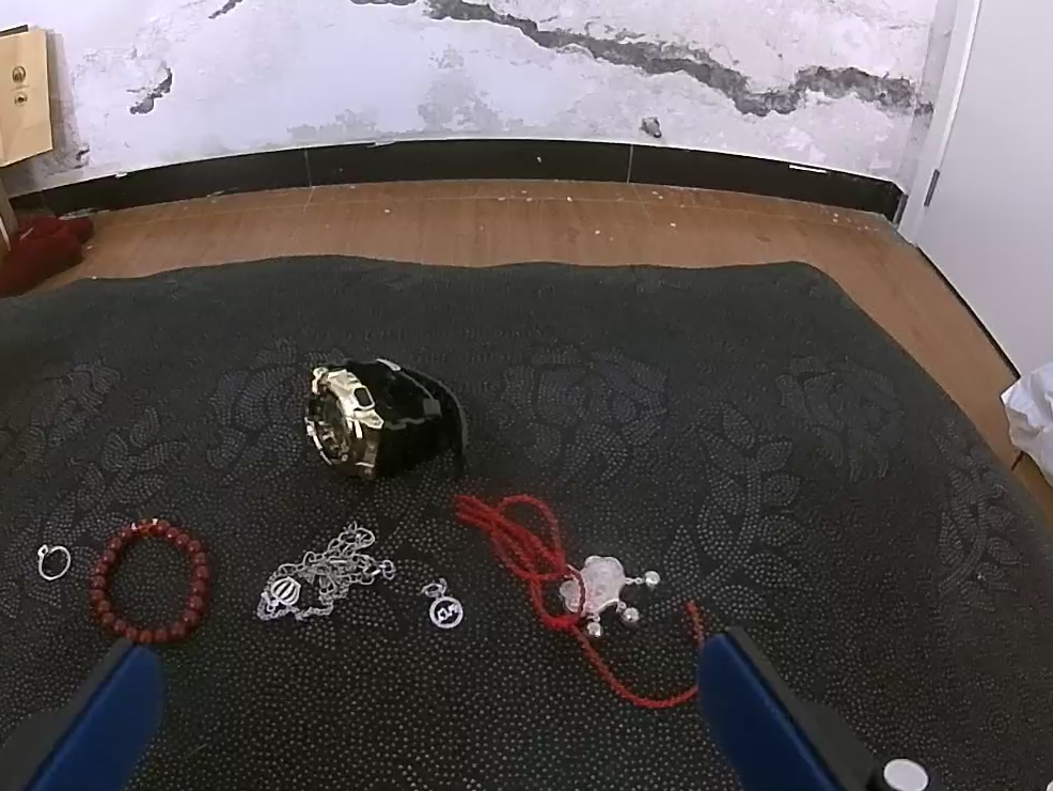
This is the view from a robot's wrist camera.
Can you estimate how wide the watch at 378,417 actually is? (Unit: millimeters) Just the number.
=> 76
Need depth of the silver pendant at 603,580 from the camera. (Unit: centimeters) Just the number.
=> 27
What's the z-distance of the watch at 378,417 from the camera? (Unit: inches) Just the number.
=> 12
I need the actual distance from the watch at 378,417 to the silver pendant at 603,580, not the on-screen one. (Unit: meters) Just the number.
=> 0.12
